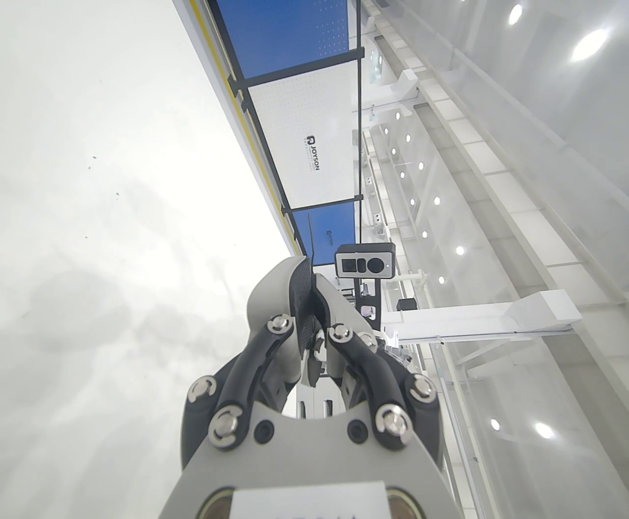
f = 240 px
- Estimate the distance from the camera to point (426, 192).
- 473 centimeters.
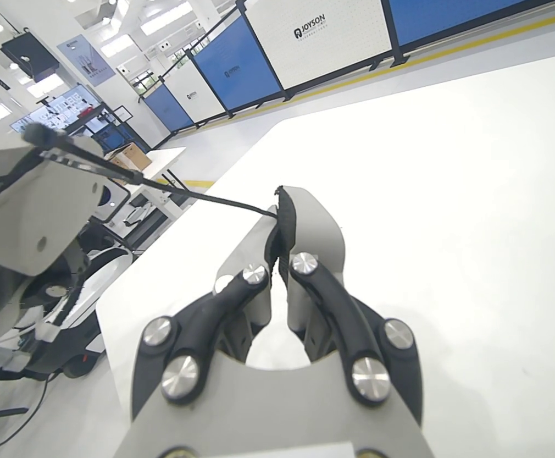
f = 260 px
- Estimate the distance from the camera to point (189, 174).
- 285 centimeters.
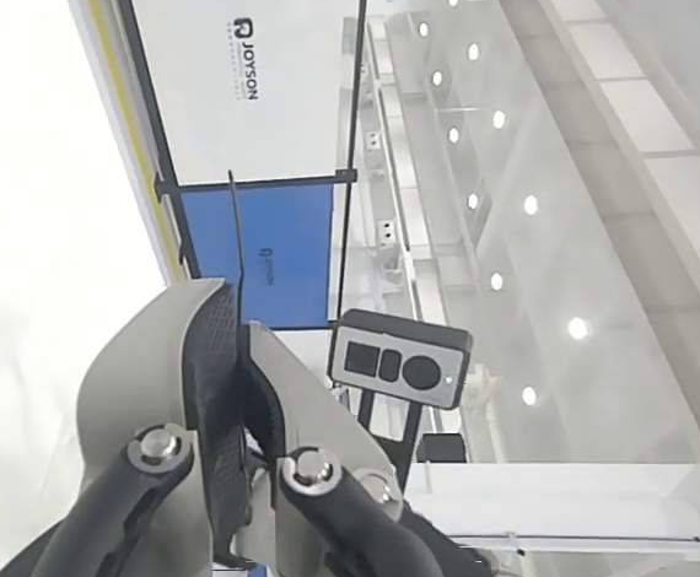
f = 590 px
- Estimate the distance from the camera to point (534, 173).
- 518 centimeters.
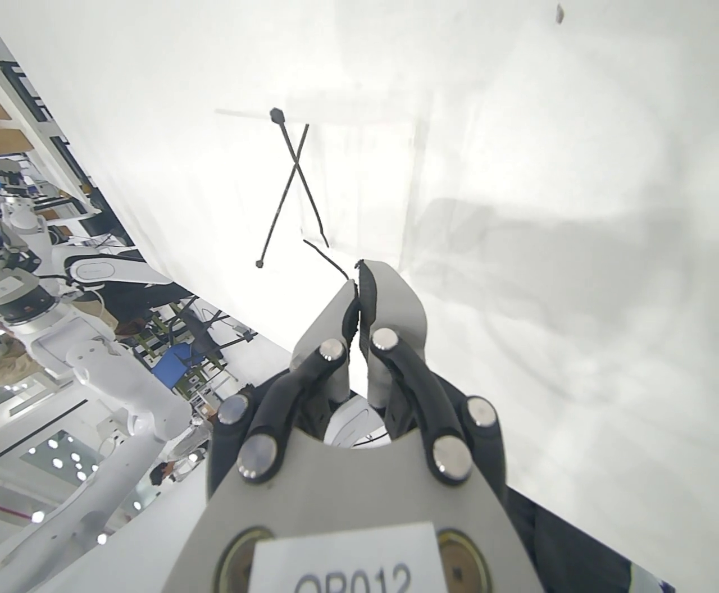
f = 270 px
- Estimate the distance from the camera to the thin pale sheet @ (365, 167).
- 14 centimeters.
